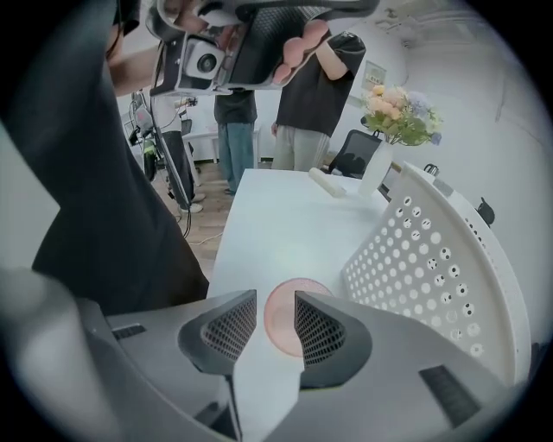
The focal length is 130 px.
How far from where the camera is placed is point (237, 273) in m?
0.238

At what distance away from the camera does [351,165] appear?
119.9cm

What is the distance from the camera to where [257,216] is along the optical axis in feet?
1.119

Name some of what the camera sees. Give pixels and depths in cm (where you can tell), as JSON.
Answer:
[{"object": "smooth white table", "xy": [286, 217], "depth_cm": 34.6}, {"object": "white perforated plastic basket", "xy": [423, 267]}, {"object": "small round pink cup", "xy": [279, 326]}]

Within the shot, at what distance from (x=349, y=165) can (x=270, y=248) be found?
55.70 inches

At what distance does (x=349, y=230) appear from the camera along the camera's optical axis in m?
0.324

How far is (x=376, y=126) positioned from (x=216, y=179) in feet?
6.743

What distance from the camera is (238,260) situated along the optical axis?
256 millimetres

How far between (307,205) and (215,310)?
36.3 centimetres

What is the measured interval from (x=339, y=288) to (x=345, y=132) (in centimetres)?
283.2

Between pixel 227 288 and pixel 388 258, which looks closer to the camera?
pixel 388 258

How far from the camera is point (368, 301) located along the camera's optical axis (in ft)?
0.496

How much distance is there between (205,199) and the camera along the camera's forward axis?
1558 mm

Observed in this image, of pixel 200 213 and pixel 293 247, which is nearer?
pixel 293 247

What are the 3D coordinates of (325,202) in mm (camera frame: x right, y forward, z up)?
(165, 400, 74)

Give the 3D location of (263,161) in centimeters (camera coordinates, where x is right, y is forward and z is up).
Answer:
(-21.4, 241.9, 127.3)

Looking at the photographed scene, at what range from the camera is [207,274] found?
3.092ft

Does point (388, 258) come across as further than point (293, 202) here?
No
